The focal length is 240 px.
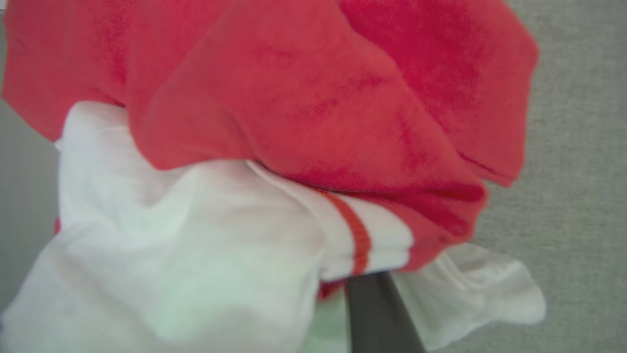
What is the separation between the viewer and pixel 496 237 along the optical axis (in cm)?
9.0

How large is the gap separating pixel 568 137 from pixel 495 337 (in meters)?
0.084

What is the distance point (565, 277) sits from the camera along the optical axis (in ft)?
0.289

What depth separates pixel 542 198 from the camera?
85 mm

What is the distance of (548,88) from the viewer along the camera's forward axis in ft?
0.264

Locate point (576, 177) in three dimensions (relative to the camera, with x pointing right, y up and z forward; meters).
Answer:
(0.096, -0.003, 0.082)

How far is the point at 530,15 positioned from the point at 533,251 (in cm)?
8.6

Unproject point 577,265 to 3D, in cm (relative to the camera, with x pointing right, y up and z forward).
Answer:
(10.2, -3.7, 8.7)

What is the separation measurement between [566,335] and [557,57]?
0.111m

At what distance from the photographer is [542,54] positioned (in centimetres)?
7.9

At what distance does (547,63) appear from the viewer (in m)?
0.080

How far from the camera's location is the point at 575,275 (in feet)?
0.286

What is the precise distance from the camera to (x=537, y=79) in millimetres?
81

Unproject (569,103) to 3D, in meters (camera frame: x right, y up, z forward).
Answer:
(0.090, 0.023, 0.080)

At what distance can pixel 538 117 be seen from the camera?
8.2 cm

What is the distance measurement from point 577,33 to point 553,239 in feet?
0.245
